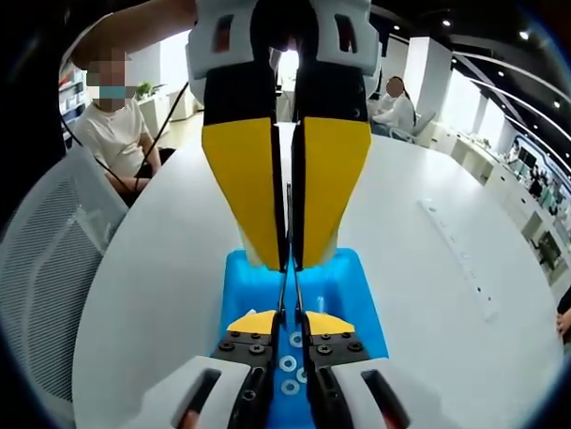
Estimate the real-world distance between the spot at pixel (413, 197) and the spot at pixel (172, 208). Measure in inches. ~18.5 in
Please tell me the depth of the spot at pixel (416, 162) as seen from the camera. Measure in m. ~0.541 m
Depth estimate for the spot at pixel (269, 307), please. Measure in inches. ~7.2 in
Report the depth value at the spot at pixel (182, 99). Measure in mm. ~3135 mm
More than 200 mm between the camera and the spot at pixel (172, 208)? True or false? true
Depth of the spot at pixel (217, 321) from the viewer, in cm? ~16.8 cm
